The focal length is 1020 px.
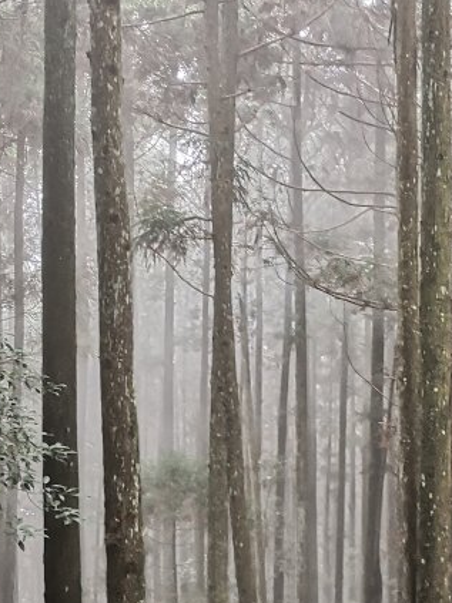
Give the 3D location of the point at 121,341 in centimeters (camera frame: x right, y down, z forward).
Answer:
(-79, 31, 792)

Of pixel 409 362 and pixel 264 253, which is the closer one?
pixel 409 362

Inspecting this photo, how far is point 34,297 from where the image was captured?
21.2 m

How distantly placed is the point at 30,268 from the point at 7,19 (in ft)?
25.4

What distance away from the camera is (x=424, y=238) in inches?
317

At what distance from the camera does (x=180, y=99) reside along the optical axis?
1620 centimetres

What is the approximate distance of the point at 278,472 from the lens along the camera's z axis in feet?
74.9

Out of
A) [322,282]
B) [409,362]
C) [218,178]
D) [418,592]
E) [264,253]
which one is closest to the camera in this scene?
[418,592]

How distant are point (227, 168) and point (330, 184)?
17128 millimetres

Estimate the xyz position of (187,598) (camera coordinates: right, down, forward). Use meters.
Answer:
(-1.04, 8.14, 28.22)

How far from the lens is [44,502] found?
8.42m

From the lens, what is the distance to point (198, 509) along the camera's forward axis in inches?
790

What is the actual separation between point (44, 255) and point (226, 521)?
5.29 metres

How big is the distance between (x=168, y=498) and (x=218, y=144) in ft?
30.4

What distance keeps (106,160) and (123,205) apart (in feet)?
1.26

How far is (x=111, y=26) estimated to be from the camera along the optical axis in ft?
26.4

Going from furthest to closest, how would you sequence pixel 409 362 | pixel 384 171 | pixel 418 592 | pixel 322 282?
pixel 384 171 > pixel 322 282 > pixel 409 362 > pixel 418 592

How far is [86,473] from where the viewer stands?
4172 cm

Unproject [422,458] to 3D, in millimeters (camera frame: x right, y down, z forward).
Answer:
(1551, 1234, 8004)

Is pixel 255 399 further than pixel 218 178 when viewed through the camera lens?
Yes

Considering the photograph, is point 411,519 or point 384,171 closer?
point 411,519

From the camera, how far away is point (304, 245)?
67.3ft

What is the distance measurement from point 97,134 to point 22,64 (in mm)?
11338
